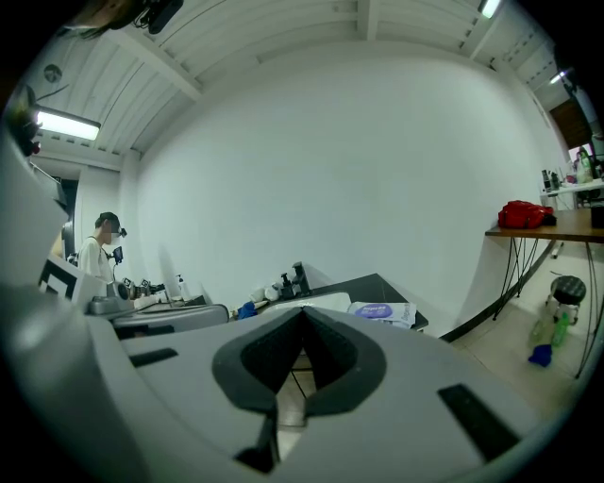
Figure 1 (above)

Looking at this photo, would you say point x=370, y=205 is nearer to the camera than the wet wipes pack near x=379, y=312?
no
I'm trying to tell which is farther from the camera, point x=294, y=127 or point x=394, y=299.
point x=294, y=127
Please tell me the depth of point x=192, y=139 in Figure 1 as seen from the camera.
approximately 37.6 inches
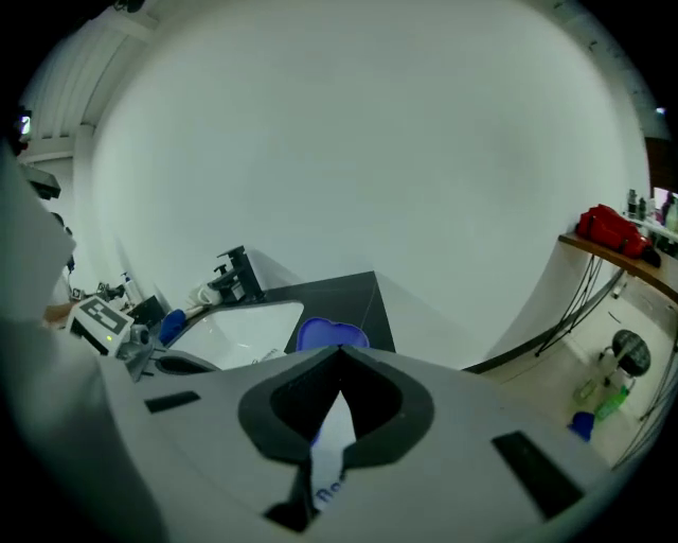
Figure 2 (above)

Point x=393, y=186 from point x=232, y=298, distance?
approximately 25.1 inches
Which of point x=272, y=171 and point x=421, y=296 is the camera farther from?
point x=421, y=296
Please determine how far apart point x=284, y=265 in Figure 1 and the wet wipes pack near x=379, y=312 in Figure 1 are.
approximately 22.9 inches
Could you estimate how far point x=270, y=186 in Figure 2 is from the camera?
approximately 16.9 inches
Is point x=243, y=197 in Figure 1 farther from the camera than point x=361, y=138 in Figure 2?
yes
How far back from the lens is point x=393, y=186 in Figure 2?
approximately 16.1 inches
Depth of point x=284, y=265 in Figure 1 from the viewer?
approximately 32.7 inches
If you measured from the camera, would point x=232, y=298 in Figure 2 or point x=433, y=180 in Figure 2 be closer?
point x=433, y=180 in Figure 2
